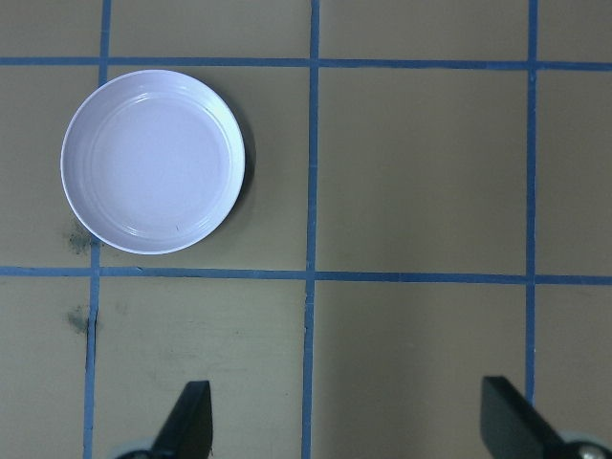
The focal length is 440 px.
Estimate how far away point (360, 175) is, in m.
0.488
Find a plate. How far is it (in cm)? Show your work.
Location: (151, 163)
Edges: (60, 162), (244, 162)
Size in the image = 244 - 60 = 184 px
True size ≈ 19.7 cm
Distance = focal length × true size / size in the image = 440 × 19.7 / 184 = 47.1 cm
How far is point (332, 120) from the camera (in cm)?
49.1
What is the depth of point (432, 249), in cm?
48.2
